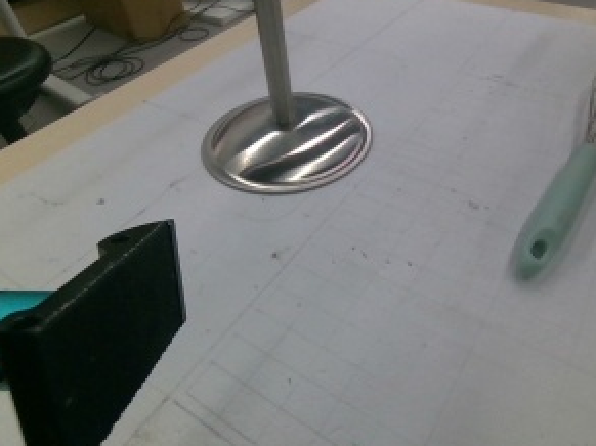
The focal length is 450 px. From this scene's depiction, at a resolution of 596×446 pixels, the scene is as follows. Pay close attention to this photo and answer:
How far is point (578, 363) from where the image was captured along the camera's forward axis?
22.3 cm

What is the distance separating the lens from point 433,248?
0.954ft

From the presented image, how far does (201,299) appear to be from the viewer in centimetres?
28.7

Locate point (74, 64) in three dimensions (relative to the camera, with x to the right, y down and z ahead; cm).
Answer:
(-94.0, -67.8, 199.5)

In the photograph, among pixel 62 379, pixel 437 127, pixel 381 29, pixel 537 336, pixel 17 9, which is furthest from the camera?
pixel 17 9

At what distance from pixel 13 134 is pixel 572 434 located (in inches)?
51.37

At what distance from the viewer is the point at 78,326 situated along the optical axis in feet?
0.217

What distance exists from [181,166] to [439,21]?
1.244ft

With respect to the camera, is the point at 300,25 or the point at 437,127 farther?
the point at 300,25

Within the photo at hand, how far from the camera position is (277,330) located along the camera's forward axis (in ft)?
0.866

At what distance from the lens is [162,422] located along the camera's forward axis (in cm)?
23.6

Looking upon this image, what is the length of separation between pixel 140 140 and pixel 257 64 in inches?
6.46

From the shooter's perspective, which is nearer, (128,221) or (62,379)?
(62,379)

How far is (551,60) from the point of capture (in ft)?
1.468

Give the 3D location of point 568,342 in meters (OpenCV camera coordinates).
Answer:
(0.151, 0.067, 0.232)

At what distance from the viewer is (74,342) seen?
0.214ft

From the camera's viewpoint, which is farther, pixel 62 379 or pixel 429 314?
pixel 429 314

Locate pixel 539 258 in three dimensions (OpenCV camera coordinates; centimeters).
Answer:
(14.9, 2.2, 25.8)

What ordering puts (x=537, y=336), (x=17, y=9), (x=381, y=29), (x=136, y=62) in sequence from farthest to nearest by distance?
(x=17, y=9), (x=136, y=62), (x=381, y=29), (x=537, y=336)

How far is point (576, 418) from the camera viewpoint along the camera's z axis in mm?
205

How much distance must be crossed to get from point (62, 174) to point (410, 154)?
29.4 centimetres

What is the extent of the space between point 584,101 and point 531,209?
0.171 metres

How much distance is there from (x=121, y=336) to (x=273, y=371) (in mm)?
183
